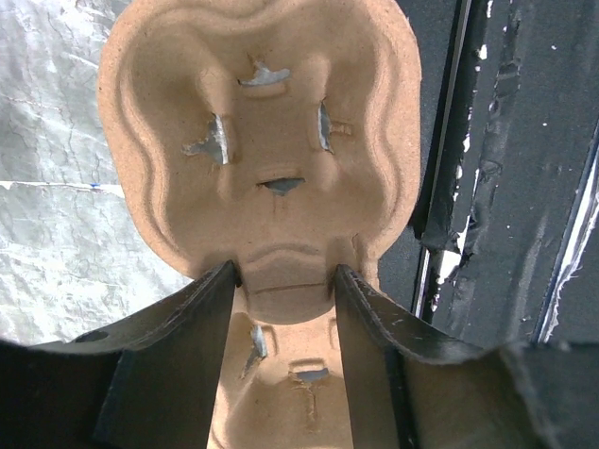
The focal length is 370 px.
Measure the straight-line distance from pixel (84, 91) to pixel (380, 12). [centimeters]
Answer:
12.5 centimeters
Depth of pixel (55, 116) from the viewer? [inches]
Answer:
6.3 inches
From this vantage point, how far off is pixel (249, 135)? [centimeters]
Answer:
15.5 centimeters
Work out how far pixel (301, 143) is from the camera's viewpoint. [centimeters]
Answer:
15.6 centimeters
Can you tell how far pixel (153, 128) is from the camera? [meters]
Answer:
0.120 meters
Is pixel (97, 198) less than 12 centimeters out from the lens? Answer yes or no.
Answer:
no
